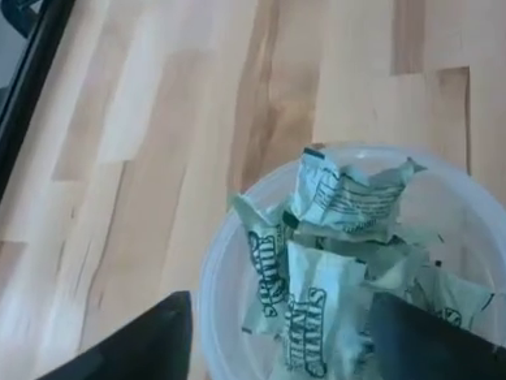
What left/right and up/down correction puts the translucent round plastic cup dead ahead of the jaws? About 2.2 in right and 0.7 in up.
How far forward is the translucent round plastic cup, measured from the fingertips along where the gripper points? It's 1.4 in.
